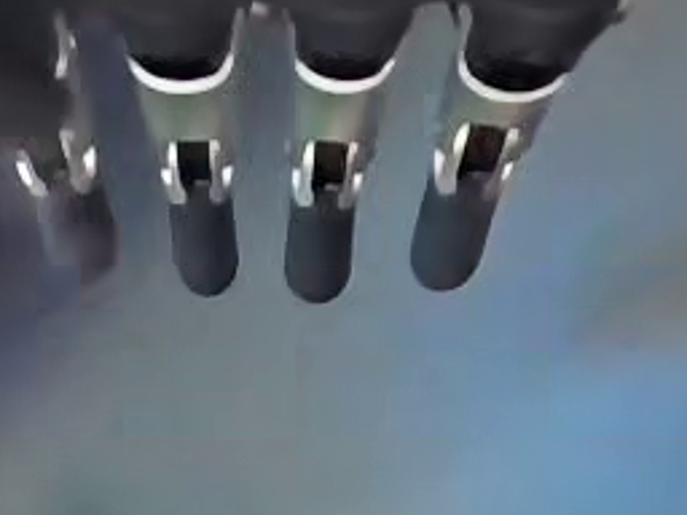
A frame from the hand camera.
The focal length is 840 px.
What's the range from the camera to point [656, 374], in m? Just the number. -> 0.287
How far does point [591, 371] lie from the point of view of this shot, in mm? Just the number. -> 294
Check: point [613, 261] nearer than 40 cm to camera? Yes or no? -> Yes.
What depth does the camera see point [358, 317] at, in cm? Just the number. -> 32.3
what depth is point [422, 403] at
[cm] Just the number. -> 30.9
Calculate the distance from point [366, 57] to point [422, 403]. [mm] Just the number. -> 202
